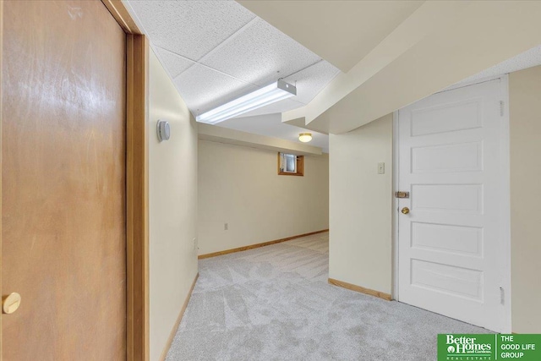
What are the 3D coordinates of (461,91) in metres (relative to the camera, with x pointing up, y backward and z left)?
(0.82, -2.09, -1.77)

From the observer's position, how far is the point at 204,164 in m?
3.89

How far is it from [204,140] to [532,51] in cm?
374

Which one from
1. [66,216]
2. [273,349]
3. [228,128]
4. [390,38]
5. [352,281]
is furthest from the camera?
[228,128]

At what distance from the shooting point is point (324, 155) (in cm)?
630

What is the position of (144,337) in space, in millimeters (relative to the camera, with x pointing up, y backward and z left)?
(-813, -1170, 649)

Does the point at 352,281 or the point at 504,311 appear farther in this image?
the point at 352,281

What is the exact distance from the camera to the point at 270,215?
4.95 m

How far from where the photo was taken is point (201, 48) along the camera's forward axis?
1.36 metres

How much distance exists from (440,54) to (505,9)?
28cm

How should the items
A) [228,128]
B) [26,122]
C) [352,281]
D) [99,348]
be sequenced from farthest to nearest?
1. [228,128]
2. [352,281]
3. [99,348]
4. [26,122]

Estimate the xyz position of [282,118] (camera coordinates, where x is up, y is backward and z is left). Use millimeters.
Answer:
(805, -2951, -160)

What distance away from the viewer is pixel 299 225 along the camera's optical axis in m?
5.62

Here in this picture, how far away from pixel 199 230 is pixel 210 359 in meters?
2.38

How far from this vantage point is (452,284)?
2.11 metres

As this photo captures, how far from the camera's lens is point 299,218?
5.64m

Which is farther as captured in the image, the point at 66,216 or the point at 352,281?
the point at 352,281

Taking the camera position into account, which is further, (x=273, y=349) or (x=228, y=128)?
(x=228, y=128)

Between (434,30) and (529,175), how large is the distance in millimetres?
1643

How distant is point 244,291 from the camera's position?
2.62 m

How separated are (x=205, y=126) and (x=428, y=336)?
3498 mm

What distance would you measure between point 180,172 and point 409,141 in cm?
234

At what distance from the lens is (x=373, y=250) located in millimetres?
2566
